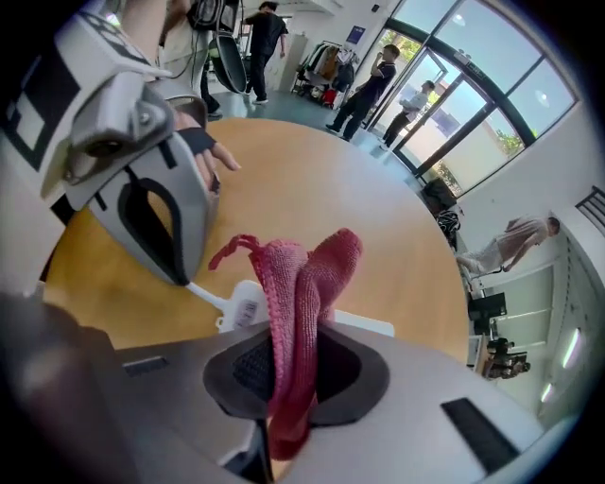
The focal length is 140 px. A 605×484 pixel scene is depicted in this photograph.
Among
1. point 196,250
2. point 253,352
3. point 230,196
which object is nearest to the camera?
point 253,352

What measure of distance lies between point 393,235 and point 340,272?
23.2 centimetres

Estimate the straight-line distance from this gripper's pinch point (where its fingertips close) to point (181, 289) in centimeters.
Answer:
12.1

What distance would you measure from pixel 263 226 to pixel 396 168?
3451 mm

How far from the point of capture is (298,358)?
0.077 meters

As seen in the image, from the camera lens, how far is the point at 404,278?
8.94 inches

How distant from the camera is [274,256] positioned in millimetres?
93

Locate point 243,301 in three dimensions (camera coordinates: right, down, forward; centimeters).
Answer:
(-5.0, 4.7, 11.7)

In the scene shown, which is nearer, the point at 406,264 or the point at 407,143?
the point at 406,264

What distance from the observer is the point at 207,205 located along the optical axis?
9.0 cm

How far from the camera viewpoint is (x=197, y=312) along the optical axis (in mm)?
122

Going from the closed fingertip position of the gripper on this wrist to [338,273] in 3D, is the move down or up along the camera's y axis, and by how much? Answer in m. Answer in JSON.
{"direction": "up", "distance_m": 0.034}

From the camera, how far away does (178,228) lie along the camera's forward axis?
84mm

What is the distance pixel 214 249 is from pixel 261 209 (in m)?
0.079

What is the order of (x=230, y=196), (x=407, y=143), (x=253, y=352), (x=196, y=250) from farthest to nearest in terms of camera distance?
1. (x=407, y=143)
2. (x=230, y=196)
3. (x=196, y=250)
4. (x=253, y=352)

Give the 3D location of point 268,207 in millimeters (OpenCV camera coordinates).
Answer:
(-43, -55, 190)

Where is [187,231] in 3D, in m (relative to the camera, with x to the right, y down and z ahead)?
(-0.081, -0.012, 0.087)

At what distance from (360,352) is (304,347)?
0.120 ft

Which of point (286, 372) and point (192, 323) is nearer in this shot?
point (286, 372)

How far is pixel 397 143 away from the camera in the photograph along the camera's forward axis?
2569mm

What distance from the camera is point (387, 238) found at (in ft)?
0.819

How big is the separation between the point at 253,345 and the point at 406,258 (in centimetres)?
30.5

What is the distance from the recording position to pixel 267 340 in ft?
0.250

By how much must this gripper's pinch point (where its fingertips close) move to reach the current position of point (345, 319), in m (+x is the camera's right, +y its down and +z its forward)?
(0.062, 0.034, 0.052)

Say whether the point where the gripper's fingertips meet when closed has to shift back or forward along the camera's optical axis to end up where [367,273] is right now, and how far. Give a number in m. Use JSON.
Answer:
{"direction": "forward", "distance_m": 0.097}

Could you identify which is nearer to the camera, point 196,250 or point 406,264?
point 196,250

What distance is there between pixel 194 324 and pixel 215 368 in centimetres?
11.1
